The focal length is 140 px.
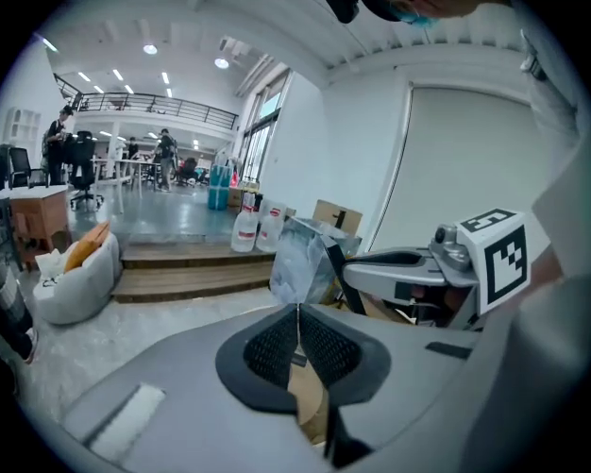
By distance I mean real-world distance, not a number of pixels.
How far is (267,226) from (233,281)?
768 millimetres

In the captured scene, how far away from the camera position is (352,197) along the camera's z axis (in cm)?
132.7

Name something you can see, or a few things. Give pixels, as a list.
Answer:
- white cushion [72,278]

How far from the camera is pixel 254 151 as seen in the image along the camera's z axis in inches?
155.71

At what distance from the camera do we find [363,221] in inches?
48.98

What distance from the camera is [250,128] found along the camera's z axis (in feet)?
14.034

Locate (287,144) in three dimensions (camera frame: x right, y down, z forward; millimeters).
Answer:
(-136, -1562, 2183)

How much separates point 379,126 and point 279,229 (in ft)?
5.155

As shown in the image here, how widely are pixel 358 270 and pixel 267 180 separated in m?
2.823

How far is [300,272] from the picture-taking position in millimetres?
1082

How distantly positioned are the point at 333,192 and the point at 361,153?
0.492 metres

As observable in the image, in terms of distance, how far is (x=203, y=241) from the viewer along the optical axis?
1532 mm

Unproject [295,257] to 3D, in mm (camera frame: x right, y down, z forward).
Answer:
(-4, 167, 1135)

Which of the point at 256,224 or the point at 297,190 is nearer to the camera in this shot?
the point at 256,224

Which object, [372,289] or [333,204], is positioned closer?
[372,289]

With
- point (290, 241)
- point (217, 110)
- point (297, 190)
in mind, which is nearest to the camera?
point (290, 241)

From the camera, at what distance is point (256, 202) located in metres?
1.950

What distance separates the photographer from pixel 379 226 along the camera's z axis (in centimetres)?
130.1
